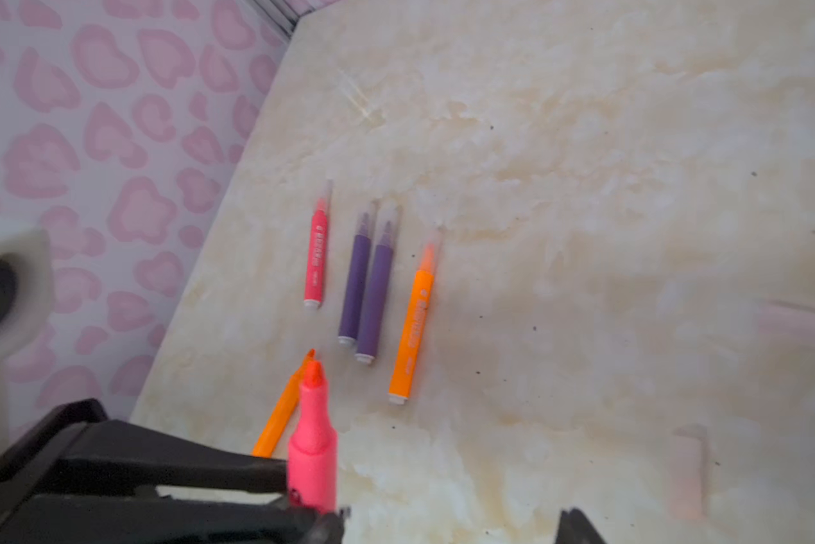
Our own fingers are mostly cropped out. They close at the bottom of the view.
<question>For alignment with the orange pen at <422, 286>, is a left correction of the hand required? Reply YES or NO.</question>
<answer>YES</answer>
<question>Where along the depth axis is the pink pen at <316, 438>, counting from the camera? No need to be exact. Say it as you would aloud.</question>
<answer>one hundred twenty-nine millimetres</answer>
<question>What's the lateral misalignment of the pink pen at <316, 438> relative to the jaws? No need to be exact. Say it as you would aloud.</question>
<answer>left by thirty-eight millimetres</answer>
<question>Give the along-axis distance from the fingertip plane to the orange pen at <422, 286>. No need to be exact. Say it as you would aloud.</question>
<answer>two hundred forty-five millimetres</answer>
